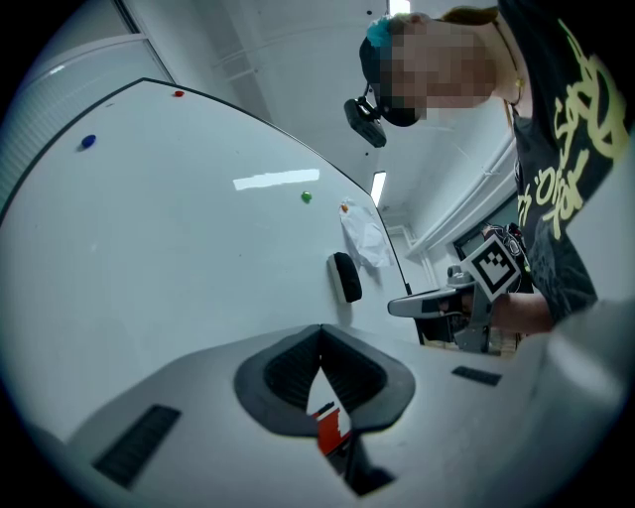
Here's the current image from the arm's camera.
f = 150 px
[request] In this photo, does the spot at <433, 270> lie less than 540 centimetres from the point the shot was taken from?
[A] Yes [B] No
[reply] [A] Yes
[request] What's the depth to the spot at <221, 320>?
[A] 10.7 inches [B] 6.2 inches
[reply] [B] 6.2 inches
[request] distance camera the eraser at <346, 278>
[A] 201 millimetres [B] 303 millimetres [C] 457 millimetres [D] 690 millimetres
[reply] [B] 303 millimetres
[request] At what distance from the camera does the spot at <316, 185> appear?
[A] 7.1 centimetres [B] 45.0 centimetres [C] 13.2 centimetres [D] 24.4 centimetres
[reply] [B] 45.0 centimetres
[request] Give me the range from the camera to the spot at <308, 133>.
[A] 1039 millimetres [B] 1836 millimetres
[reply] [B] 1836 millimetres
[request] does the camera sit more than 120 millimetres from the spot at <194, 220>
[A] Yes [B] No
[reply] [A] Yes
